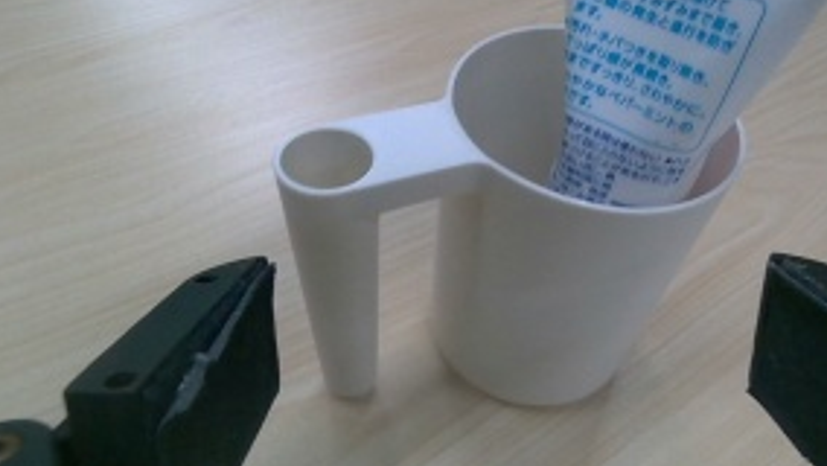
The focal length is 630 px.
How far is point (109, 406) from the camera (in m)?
0.06
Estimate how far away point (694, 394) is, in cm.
22.1
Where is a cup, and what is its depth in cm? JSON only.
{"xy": [566, 263], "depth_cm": 15.0}
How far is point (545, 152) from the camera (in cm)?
20.9
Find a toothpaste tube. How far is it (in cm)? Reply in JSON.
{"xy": [668, 33], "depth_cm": 12.7}
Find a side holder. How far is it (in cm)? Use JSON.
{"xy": [333, 263], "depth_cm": 14.6}
